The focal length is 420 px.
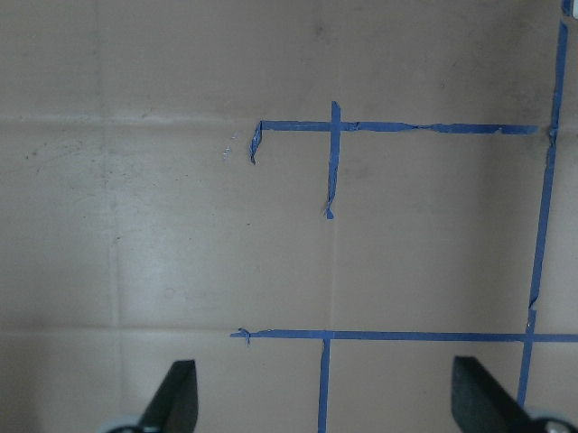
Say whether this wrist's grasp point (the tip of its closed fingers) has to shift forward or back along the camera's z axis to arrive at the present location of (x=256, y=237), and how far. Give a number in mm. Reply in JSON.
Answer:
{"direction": "forward", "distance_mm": 318}

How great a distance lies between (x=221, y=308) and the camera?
492 millimetres

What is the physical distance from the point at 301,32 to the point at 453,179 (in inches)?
9.04

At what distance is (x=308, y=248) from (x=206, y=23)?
10.45 inches

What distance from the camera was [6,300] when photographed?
1.607ft

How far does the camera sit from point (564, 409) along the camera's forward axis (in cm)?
51.3

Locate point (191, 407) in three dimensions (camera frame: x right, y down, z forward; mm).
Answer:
(-33, 63, 138)

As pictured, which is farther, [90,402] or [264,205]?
[90,402]

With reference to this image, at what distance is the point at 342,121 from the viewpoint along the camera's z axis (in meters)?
0.457

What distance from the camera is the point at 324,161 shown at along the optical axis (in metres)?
0.464

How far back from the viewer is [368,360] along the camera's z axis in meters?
0.502

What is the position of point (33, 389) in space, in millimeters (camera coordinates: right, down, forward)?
(-314, 211, 509)

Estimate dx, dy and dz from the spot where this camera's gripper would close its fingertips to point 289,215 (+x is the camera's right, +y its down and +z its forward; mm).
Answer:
(-13, -59, 314)

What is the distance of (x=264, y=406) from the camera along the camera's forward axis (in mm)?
513

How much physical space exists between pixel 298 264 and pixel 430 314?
166 mm

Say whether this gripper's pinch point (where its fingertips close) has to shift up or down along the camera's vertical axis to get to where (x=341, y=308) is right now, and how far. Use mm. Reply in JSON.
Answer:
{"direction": "down", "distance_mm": 50}

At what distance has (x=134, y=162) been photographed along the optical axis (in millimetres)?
464

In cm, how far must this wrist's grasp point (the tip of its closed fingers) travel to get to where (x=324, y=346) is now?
35.4

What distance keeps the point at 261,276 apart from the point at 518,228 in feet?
0.979

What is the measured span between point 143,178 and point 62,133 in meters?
0.098

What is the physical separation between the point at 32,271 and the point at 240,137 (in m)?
0.288

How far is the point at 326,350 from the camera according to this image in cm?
50.0

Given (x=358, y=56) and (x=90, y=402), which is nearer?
(x=358, y=56)

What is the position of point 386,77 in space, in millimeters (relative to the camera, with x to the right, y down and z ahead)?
(102, -149, 450)

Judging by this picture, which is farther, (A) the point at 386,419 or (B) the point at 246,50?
(A) the point at 386,419
